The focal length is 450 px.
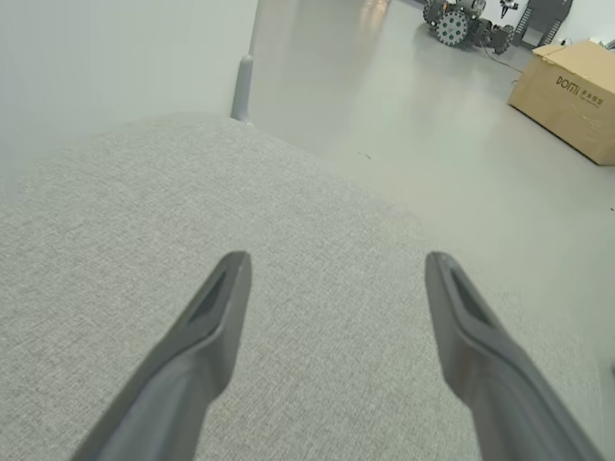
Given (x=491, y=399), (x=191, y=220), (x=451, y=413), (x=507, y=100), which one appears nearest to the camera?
(x=491, y=399)

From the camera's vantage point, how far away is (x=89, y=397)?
0.207 metres

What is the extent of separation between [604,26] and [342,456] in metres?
3.762

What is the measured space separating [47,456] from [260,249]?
18.0 centimetres

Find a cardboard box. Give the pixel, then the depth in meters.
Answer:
[596,101], 1.815 meters

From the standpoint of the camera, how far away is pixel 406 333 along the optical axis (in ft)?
0.988

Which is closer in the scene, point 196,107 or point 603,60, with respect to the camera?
point 196,107

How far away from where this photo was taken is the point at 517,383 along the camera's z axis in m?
0.069

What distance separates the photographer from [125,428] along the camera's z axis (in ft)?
0.214

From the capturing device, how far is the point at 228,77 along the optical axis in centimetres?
102.7

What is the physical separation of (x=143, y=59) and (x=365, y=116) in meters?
1.036

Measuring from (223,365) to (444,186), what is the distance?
4.603 ft

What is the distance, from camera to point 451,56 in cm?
267.4

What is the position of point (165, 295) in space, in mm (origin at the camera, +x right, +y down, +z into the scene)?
(-85, 39, 268)

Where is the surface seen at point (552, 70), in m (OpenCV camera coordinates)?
(1.108, -0.726, 1.968)

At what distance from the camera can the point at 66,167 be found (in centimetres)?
35.5

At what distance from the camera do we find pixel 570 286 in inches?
44.43

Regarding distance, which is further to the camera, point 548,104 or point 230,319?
point 548,104
